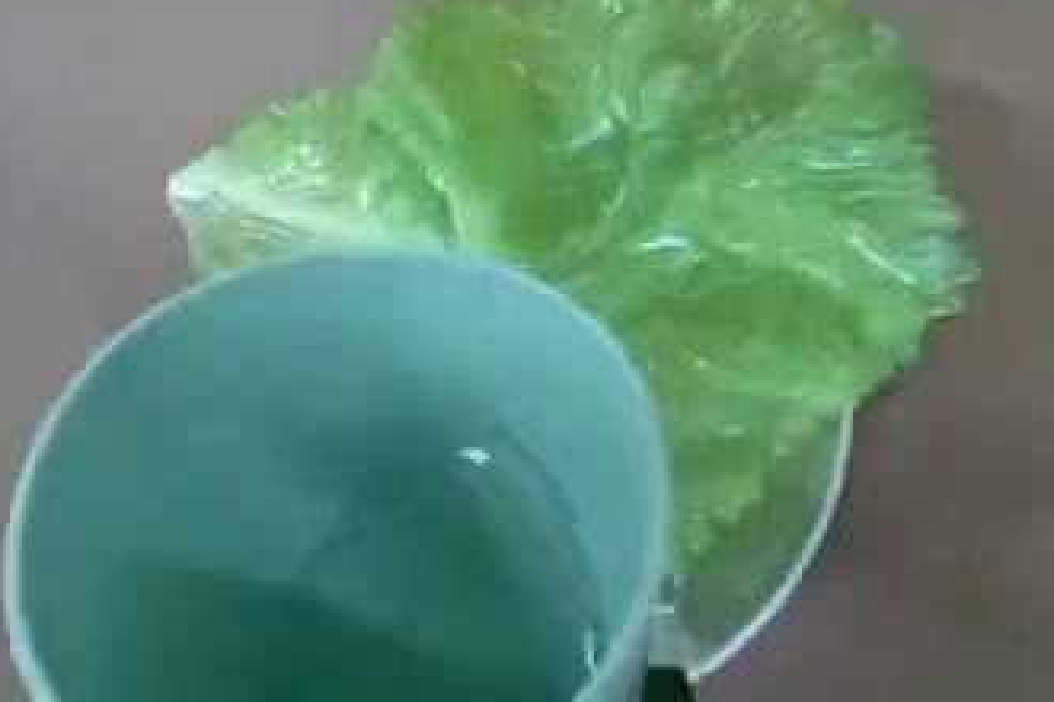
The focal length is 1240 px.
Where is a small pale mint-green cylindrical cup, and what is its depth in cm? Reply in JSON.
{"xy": [333, 547], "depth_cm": 16.1}
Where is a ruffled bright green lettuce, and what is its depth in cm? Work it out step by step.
Position in the image: (675, 126)
Edges: (415, 7), (806, 438)
Size in the image = sqrt((806 - 415)**2 + (438 - 7)**2) = 582 px
Actual size ~ 10.6 cm
Distance from the camera = focal length * actual size / size in the image = 1240 * 10.6 / 582 = 22.6 cm
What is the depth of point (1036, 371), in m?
0.238
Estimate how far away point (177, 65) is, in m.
0.383
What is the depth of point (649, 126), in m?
0.228
